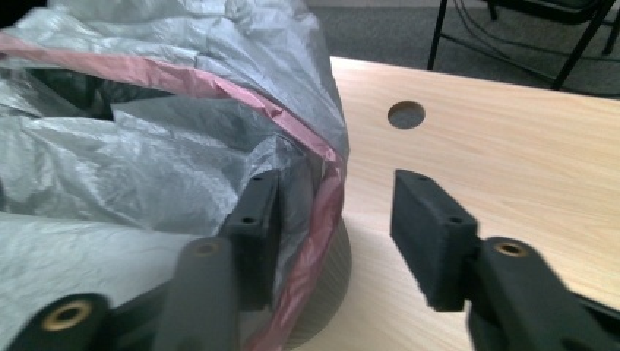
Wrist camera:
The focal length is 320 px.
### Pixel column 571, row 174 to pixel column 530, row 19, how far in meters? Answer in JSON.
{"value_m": 1.280}

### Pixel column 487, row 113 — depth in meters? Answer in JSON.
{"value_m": 0.404}

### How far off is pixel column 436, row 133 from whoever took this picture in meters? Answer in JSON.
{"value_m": 0.410}

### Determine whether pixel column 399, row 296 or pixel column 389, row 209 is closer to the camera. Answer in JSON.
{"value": "pixel column 399, row 296"}

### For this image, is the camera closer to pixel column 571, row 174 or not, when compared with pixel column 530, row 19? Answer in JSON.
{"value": true}

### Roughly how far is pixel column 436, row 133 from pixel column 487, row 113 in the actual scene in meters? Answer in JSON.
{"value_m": 0.069}

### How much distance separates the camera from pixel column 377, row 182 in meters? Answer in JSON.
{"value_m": 0.399}

